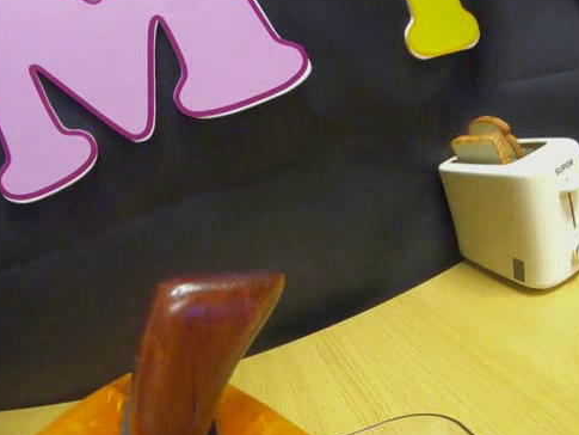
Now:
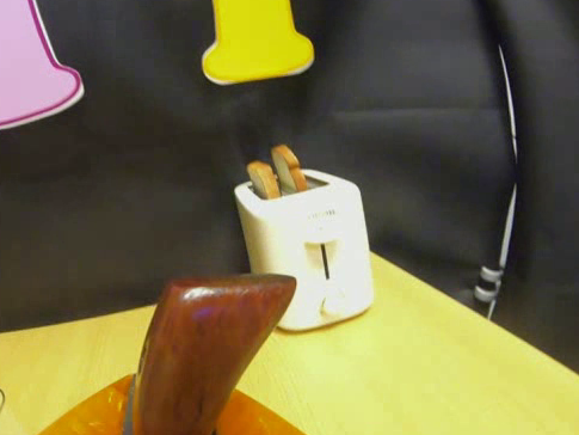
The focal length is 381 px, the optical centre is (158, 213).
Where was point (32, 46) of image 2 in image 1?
[246, 18]
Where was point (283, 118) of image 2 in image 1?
[466, 93]
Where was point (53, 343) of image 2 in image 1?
[283, 369]
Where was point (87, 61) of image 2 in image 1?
[302, 37]
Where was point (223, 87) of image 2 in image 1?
[424, 63]
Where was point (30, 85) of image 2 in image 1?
[252, 62]
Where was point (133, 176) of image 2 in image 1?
[362, 162]
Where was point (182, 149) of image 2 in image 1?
[401, 129]
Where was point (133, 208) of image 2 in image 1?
[362, 198]
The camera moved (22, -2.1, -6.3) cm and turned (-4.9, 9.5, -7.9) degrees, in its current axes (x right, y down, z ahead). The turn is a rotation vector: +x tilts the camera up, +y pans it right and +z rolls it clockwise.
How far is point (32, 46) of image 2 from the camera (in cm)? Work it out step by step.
Same point in image 1: (246, 18)
Lens distortion: too large to triangulate
Estimated depth ≈ 40.0 cm
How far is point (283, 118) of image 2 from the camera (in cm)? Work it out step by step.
Same point in image 1: (466, 93)
Lens distortion: too large to triangulate
Estimated depth ≈ 48.8 cm
